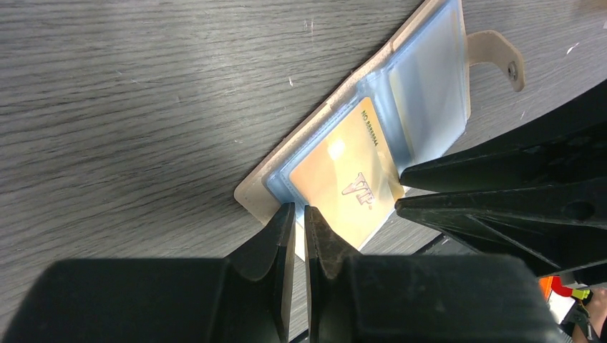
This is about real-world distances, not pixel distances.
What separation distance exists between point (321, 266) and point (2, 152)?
0.292ft

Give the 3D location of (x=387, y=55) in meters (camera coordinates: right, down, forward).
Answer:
(0.041, -0.058, 0.152)

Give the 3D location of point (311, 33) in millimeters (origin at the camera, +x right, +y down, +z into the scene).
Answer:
(3, -56, 123)

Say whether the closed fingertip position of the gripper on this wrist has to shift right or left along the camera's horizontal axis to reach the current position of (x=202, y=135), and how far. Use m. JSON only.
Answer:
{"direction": "left", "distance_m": 0.034}

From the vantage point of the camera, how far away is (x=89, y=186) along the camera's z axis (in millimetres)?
97

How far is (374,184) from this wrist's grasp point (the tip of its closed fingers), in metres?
0.056

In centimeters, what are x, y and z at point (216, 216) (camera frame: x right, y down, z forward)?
(-3.7, 1.9, 13.1)

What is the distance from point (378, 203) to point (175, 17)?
145mm

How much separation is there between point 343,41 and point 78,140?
0.348 ft

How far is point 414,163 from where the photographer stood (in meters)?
0.200

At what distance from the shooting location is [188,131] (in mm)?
109

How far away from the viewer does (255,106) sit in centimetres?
12.2

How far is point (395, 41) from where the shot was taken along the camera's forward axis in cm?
15.0

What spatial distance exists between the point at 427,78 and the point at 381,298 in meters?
0.168

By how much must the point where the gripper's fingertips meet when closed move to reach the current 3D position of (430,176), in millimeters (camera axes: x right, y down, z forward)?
(76, -16, 28)

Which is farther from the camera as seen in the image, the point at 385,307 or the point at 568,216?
the point at 568,216

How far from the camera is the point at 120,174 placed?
10.1cm

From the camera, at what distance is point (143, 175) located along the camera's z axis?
106mm

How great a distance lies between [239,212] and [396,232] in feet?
0.480

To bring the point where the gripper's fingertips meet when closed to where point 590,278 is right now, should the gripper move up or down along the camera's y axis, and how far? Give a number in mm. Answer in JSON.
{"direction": "down", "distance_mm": 34}

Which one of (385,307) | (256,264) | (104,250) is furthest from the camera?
(104,250)

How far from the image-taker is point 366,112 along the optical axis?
0.153m

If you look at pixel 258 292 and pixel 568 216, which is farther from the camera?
pixel 568 216

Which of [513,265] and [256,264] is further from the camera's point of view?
[256,264]

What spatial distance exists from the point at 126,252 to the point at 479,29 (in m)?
0.231

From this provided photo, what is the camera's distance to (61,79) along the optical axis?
0.083 meters

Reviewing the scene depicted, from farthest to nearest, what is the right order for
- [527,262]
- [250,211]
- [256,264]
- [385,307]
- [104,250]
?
[527,262]
[250,211]
[104,250]
[256,264]
[385,307]
